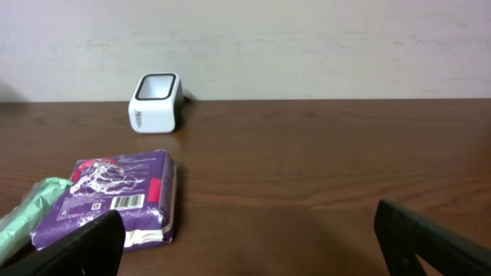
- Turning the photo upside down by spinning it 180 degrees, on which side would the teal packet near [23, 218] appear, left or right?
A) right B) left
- A
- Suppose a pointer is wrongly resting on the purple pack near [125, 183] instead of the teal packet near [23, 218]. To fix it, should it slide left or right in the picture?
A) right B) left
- B
